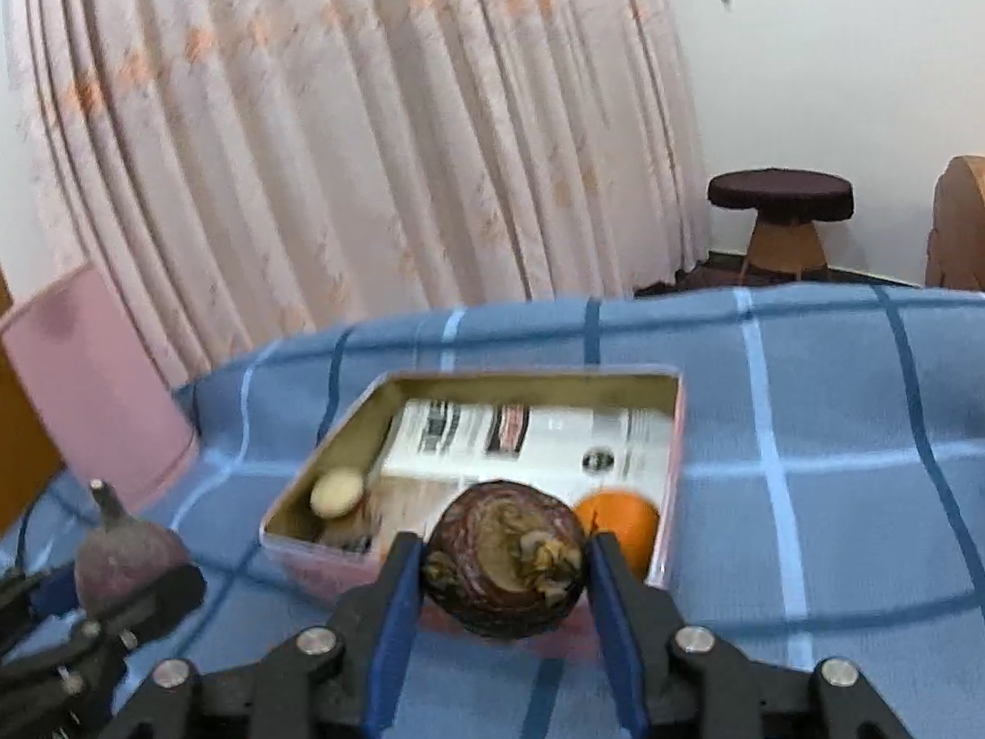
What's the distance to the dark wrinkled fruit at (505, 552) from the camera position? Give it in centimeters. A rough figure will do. Somewhere near 11 cm.
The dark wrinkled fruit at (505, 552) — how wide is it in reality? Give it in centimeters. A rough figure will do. I'd estimate 4 cm.
